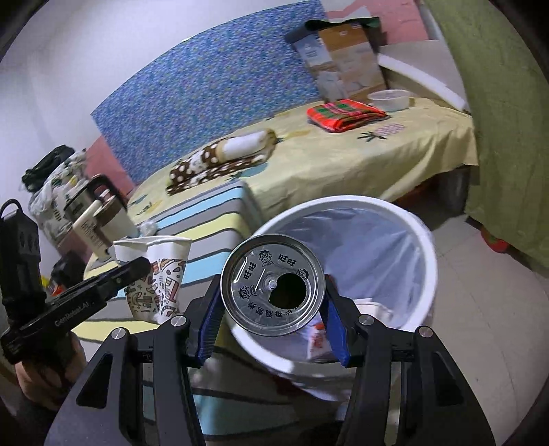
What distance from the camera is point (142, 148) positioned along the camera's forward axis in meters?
1.375

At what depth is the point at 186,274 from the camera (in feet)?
1.008

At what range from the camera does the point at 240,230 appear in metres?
0.374

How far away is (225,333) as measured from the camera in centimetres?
21.7

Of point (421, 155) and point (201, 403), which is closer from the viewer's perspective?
point (201, 403)

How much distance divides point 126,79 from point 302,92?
1.357 m

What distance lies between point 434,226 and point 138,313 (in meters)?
1.021

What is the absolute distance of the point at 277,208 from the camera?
0.624 meters

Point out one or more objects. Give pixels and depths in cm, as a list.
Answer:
- trash bin (425, 260): 16.4 cm
- red can (272, 284): 10.4 cm

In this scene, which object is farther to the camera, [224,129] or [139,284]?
[224,129]

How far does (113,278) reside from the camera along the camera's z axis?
0.463 feet

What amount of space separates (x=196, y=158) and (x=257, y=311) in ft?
2.821

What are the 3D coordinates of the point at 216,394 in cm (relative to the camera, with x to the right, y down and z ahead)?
(-5.1, 16.6, 15.7)

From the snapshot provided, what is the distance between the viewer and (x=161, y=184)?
115.5 cm

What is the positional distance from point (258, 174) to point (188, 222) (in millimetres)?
329

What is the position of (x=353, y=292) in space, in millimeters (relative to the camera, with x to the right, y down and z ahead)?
(137, 104, 310)

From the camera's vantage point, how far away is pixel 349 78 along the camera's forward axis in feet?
2.835
